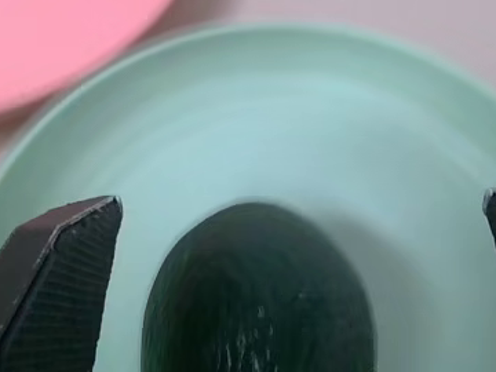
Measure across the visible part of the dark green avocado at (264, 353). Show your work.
Physical size ≈ 5.0 cm
Edge pixels: (142, 353), (375, 353)
Size in pixels = 375 - 142 = 233 px
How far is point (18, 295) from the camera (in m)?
0.064
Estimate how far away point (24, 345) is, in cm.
6.3
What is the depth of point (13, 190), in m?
0.150
